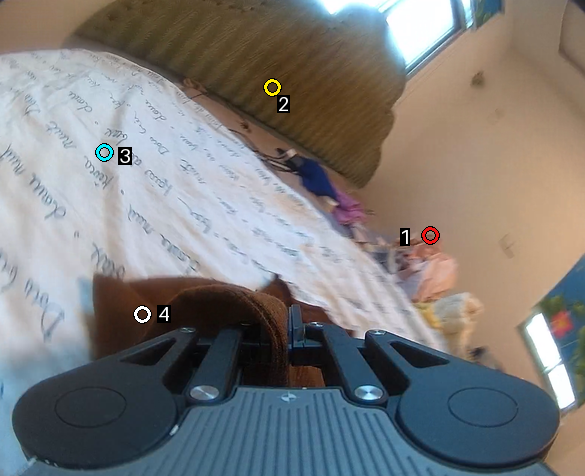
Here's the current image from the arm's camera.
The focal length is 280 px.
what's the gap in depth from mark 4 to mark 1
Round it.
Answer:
roughly 0.97 metres
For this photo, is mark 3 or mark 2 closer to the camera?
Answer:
mark 3
